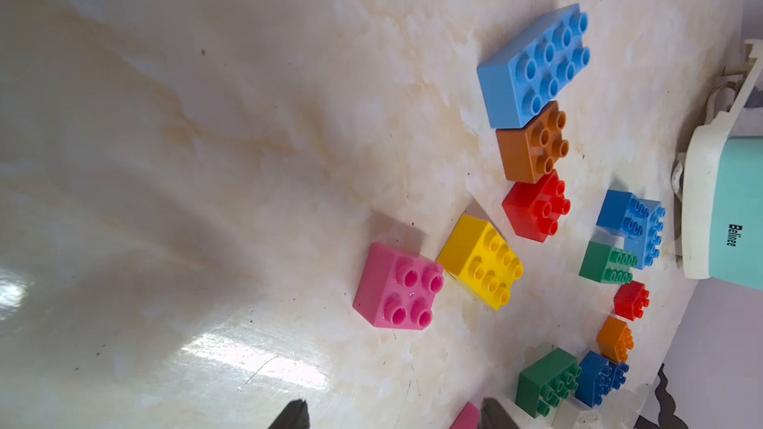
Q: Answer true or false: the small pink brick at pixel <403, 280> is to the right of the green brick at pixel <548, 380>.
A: false
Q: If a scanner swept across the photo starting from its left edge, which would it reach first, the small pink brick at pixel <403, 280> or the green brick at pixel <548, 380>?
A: the small pink brick
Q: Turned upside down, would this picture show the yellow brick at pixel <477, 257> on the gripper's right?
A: no
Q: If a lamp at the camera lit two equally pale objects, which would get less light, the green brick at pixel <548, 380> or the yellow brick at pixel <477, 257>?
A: the green brick
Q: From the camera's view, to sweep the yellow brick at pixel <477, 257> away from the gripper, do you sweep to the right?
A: yes
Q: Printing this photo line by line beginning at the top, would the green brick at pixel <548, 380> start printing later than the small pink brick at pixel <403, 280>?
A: yes
